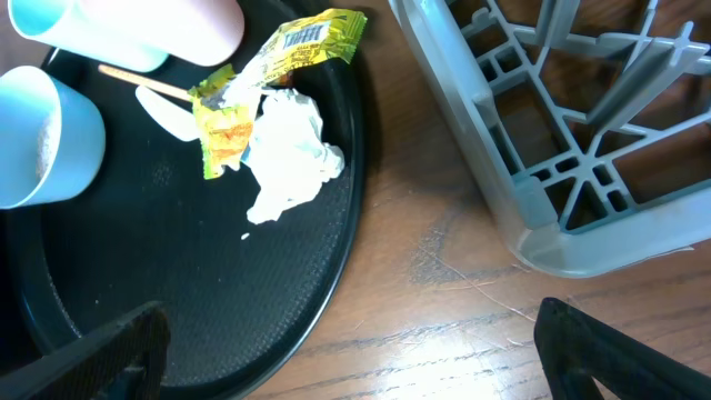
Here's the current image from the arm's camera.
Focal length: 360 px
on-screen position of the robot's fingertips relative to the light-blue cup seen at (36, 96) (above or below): Below.
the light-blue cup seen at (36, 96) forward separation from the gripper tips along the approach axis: 23.8 centimetres.
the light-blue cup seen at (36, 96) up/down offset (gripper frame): Up by 2.4 centimetres.
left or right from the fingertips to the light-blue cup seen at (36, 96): Left.
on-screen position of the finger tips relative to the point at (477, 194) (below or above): Below.
